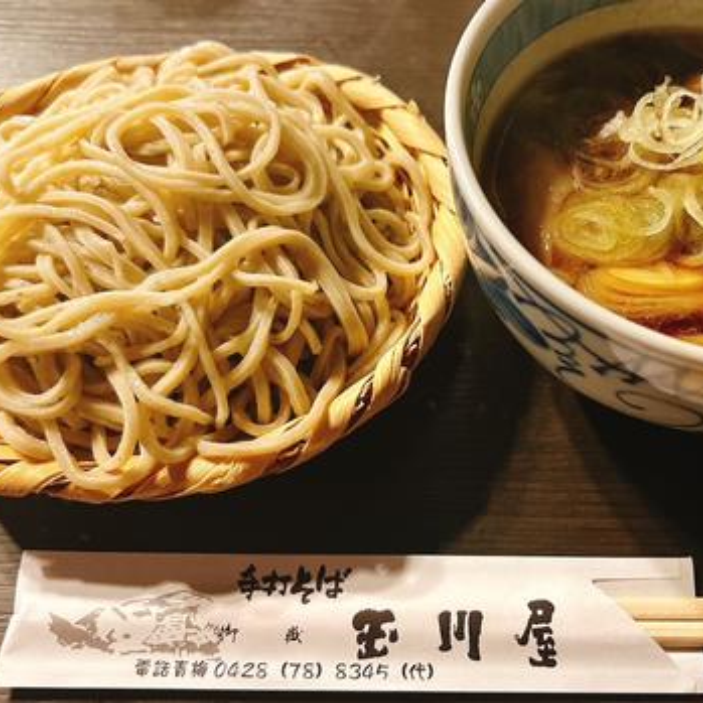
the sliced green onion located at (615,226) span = 1.2 in
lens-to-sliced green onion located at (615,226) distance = 13.6 in
